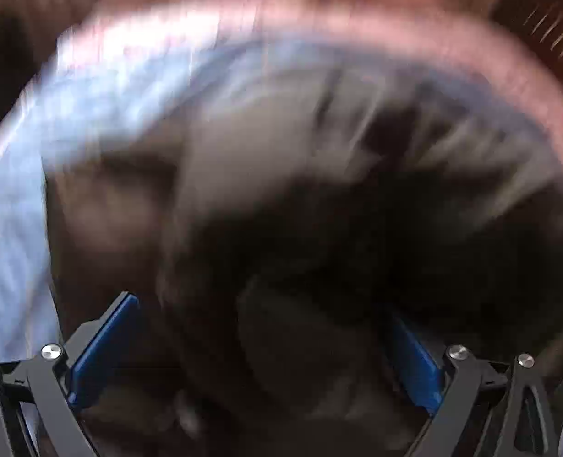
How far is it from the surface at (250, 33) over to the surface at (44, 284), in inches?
28.0 in.
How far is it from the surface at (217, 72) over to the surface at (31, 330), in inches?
22.0 in.
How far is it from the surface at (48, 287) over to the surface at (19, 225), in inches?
6.1 in.
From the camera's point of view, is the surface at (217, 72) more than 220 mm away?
Yes.
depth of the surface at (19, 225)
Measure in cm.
31.7 cm.
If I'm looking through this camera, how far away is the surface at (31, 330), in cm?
24.4 cm.
